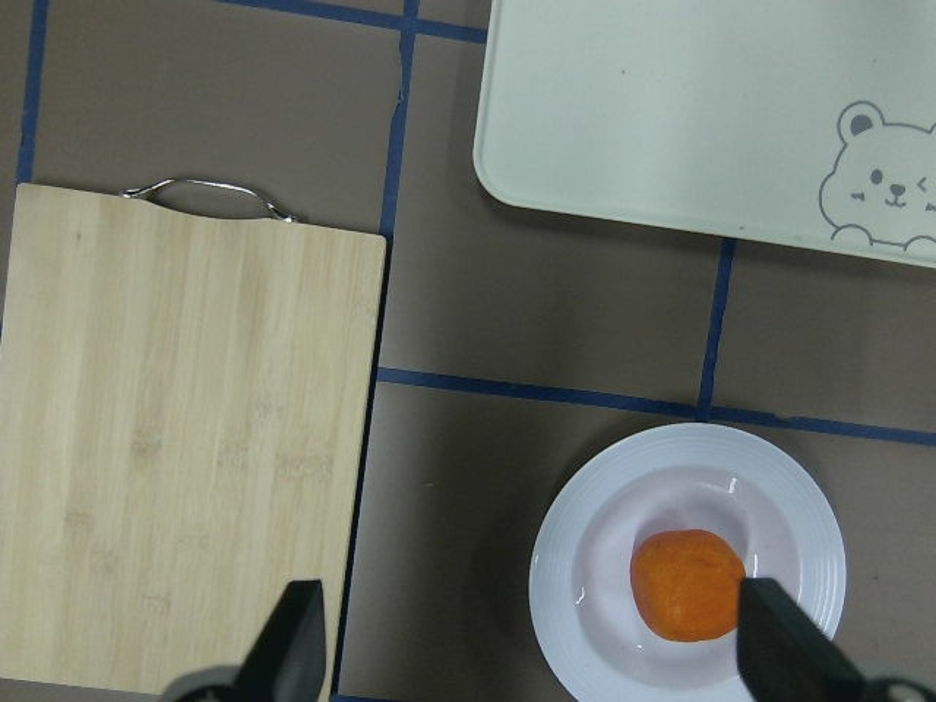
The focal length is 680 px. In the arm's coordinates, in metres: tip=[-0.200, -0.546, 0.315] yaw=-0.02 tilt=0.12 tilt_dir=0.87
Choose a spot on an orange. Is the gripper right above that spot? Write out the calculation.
Orange: pixel (688, 574)
Going straight down, the gripper lands at: (460, 425)
Gap right in the image ≈ 0.140 m
Gap up in the image ≈ -0.090 m
Image right, in the arm's axes = (cos(yaw), sin(yaw)) = (cos(-0.02), sin(-0.02)) = (1.000, -0.020)
Image up, in the arm's axes = (-sin(yaw), cos(yaw)) = (0.020, 1.000)
Move = gap right × image right + gap up × image up = 0.140 × (1.000, -0.020) + (-0.090) × (0.020, 1.000) = (0.138, -0.093) m
New position = tip + move = (-0.200, -0.546) + (0.138, -0.093) = (-0.062, -0.639) m
Distance to move = √(0.138² + (-0.093)²) = 0.166 m
Lined up (within 0.02 m)? 0.166 ≥ 0.02, so no
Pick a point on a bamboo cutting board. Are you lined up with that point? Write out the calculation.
Bamboo cutting board: pixel (186, 354)
Going straight down, the gripper lands at: (460, 425)
Gap right in the image ≈ -0.183 m
Gap up in the image ≈ 0.054 m
Image right, in the arm's axes = (cos(yaw), sin(yaw)) = (cos(-0.02), sin(-0.02)) = (1.000, -0.020)
Image up, in the arm's axes = (-sin(yaw), cos(yaw)) = (0.020, 1.000)
Move = gap right × image right + gap up × image up = -0.183 × (1.000, -0.020) + 0.054 × (0.020, 1.000) = (-0.182, 0.058) m
New position = tip + move = (-0.200, -0.546) + (-0.182, 0.058) = (-0.382, -0.488) m
Distance to move = √((-0.182)² + 0.058²) = 0.191 m
Lined up (within 0.02 m)? 0.191 ≥ 0.02, so no
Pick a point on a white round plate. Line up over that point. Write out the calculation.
White round plate: pixel (717, 478)
Going straight down, the gripper lands at: (460, 425)
Gap right in the image ≈ 0.178 m
Gap up in the image ≈ -0.039 m
Image right, in the arm's axes = (cos(yaw), sin(yaw)) = (cos(-0.02), sin(-0.02)) = (1.000, -0.020)
Image up, in the arm's axes = (-sin(yaw), cos(yaw)) = (0.020, 1.000)
Move = gap right × image right + gap up × image up = 0.178 × (1.000, -0.020) + (-0.039) × (0.020, 1.000) = (0.177, -0.043) m
New position = tip + move = (-0.200, -0.546) + (0.177, -0.043) = (-0.023, -0.589) m
Distance to move = √(0.177² + (-0.043)²) = 0.182 m
Lined up before moving (within 0.02 m)? 0.182 ≥ 0.02, so no
